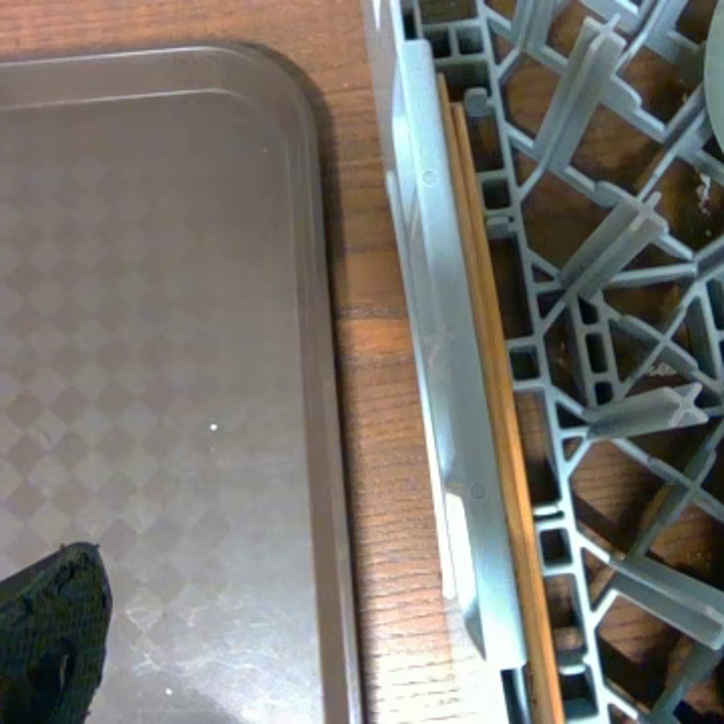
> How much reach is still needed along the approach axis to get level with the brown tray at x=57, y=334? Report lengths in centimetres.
17 centimetres
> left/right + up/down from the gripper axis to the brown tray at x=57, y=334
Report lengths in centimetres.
left: 14 centimetres and down: 3 centimetres
